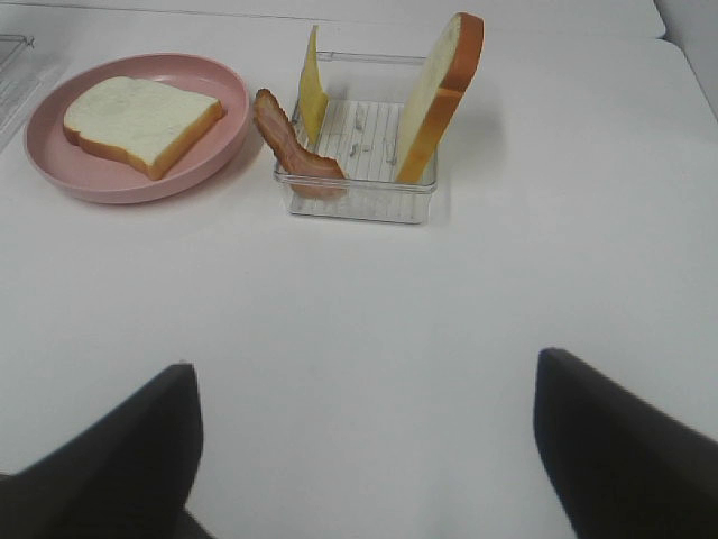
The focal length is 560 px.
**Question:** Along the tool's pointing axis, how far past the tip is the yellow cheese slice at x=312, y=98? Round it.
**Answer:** 45 cm

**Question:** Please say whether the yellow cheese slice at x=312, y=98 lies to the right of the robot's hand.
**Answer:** no

